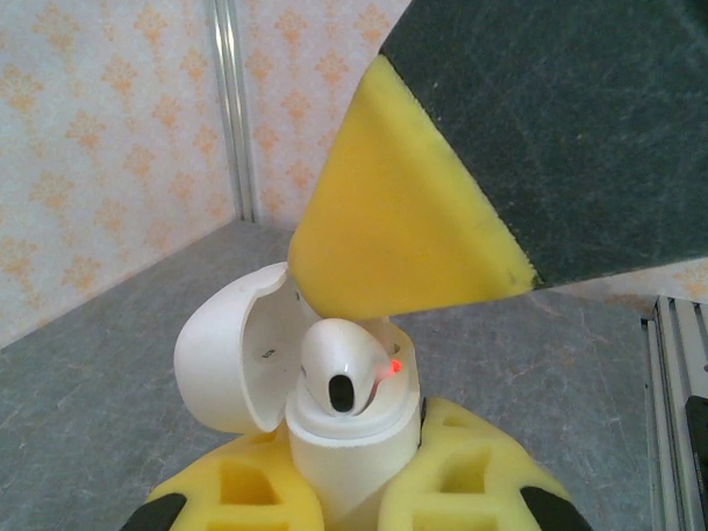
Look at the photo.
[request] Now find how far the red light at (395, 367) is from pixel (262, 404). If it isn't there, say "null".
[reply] 22 mm.
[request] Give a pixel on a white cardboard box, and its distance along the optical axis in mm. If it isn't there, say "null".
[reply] null
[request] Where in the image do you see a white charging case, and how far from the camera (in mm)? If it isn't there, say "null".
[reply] (352, 452), 62 mm
